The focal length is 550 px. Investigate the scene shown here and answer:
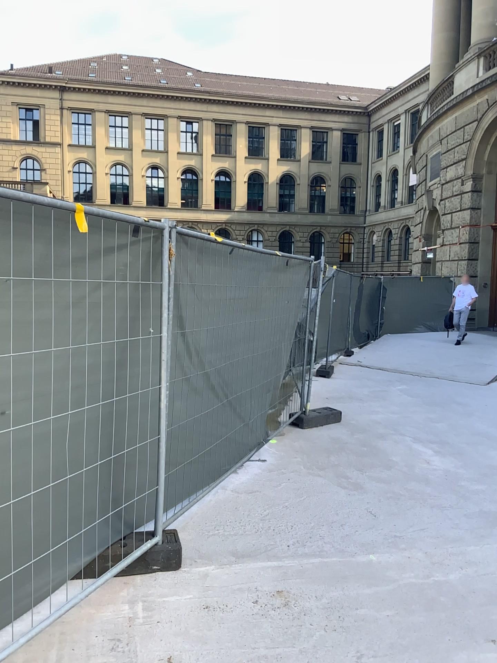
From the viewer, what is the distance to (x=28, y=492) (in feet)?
8.45

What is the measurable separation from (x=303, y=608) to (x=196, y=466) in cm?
156

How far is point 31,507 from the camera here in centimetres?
270

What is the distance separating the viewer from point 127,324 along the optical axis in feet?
10.0

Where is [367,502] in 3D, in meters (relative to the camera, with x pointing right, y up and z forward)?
(0.92, -1.36, 4.22)

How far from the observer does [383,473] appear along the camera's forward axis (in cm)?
482

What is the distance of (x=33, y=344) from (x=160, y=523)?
1.64 meters

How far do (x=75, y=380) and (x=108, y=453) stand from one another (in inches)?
30.1

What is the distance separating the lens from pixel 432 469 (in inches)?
196

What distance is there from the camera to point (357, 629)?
269cm

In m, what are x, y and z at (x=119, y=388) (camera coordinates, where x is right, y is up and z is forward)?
(-0.73, -0.37, 3.16)

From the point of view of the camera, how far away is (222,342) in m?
4.62

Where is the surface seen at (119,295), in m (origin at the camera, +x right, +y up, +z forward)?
(-0.68, 0.15, 2.94)

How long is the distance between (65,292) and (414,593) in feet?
7.97

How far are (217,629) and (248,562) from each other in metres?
0.66

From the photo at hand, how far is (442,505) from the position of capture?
13.8 ft

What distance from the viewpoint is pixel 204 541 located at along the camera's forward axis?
11.6ft

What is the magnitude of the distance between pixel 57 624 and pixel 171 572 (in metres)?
0.69
